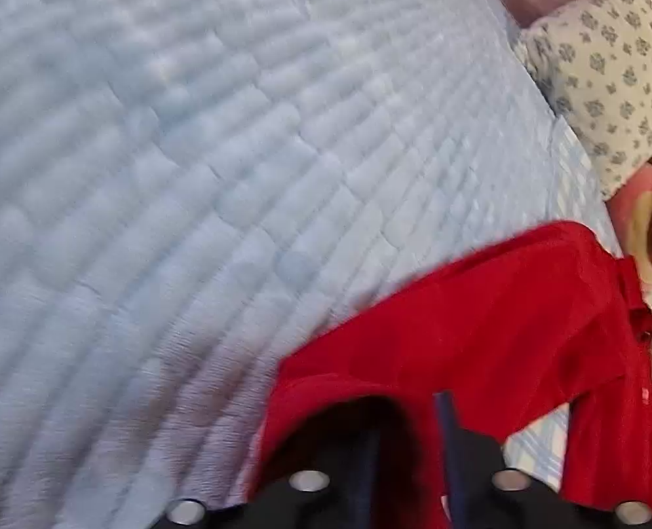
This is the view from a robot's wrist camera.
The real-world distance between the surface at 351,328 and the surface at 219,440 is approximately 7 centimeters.
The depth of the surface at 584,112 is 56 centimeters.
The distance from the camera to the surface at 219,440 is 12 centimeters.
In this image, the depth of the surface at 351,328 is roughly 16 centimeters.
